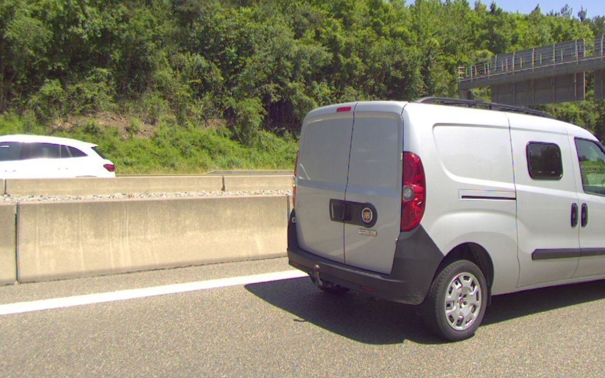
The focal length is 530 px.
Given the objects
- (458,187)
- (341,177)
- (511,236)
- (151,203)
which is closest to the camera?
(341,177)

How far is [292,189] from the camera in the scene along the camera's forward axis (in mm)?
4322

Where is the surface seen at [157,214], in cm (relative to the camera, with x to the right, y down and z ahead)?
(-179, 30, 647)

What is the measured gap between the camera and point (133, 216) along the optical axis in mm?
6263

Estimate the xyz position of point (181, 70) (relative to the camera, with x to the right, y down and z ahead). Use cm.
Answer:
(-895, -841, 3802)

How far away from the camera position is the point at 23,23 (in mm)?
30272

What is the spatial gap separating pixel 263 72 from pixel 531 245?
115 feet

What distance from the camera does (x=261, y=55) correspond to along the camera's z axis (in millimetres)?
38838

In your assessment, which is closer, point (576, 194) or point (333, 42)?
point (576, 194)

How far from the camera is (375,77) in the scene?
49952 millimetres

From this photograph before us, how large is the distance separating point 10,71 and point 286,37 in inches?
753

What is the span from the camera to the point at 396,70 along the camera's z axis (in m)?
46.9

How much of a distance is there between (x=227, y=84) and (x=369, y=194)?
37462 millimetres

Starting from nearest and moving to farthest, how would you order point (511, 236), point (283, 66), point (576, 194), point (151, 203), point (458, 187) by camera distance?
1. point (458, 187)
2. point (511, 236)
3. point (576, 194)
4. point (151, 203)
5. point (283, 66)

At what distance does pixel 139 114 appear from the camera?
36.2 meters

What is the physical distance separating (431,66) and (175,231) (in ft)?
158

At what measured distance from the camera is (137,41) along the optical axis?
118 ft

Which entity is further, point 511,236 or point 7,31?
point 7,31

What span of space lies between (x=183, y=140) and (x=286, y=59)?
10.6 m

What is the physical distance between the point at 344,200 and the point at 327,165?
32cm

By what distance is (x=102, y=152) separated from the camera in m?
10.5

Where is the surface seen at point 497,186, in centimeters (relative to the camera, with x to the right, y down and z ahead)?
(162, -3, 459)
